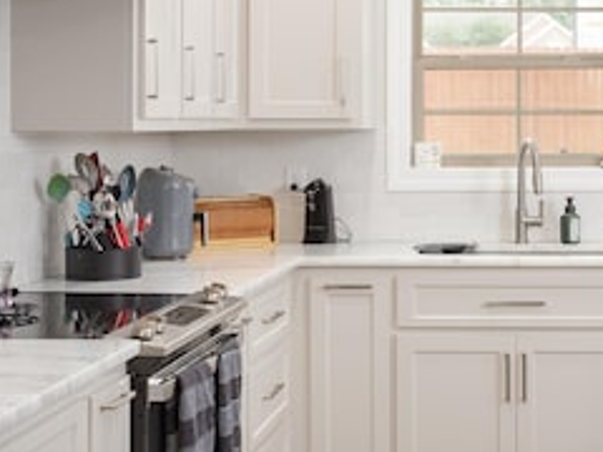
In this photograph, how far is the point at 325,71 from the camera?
14.9ft

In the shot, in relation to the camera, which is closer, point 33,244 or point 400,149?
point 33,244

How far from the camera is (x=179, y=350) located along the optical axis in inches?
110

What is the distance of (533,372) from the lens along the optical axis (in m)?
4.25

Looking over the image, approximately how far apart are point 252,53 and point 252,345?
1.24 meters

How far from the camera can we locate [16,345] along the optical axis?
2645 millimetres

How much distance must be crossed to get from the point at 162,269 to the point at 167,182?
41 cm

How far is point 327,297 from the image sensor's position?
4318 millimetres

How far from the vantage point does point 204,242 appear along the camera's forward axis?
4500 mm

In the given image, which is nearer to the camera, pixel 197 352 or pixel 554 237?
pixel 197 352

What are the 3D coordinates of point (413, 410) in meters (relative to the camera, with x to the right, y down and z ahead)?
(0.39, 0.63, 4.32)

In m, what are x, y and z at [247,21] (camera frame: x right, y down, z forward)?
(-0.20, -0.75, 4.54)

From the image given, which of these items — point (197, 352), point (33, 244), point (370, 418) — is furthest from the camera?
point (370, 418)

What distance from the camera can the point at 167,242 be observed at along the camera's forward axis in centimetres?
420

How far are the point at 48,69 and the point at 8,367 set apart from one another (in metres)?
1.30

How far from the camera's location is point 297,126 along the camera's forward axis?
4.57m

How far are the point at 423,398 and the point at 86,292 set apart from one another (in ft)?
4.56

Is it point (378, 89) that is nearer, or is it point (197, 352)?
point (197, 352)

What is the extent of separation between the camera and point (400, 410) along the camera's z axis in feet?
14.2

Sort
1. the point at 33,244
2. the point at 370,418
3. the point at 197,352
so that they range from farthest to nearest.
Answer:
the point at 370,418, the point at 33,244, the point at 197,352

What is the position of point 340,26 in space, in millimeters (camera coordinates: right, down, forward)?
(141, -727, 4499)

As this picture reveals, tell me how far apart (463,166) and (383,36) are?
607 millimetres

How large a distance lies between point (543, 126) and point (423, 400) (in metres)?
1.26
